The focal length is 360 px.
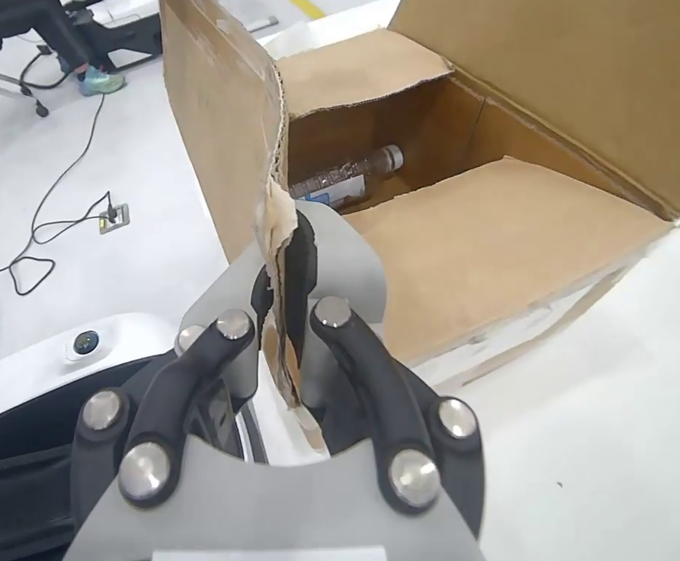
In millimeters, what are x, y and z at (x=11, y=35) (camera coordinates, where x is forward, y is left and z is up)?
(1351, 1626, 1205)

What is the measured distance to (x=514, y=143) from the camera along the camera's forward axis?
266 mm

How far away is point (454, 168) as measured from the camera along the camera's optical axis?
340mm

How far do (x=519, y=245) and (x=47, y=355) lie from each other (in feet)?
2.662

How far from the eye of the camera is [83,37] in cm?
155.6

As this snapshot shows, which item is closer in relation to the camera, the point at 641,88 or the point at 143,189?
the point at 641,88

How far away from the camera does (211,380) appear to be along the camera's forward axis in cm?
7.4

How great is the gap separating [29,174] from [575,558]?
2.046 metres

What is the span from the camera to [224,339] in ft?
0.262

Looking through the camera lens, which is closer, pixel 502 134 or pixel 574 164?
pixel 574 164

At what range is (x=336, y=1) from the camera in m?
1.987

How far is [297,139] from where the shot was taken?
1.208 ft

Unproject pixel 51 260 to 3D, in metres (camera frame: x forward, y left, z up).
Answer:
(1.130, 1.035, 0.058)

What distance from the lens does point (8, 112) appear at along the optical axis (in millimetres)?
1647

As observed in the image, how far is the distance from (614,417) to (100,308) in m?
1.196

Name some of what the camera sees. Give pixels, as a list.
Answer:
- clear plastic bottle (345, 174)

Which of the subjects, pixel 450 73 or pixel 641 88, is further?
pixel 450 73

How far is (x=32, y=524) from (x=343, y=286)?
0.770 m
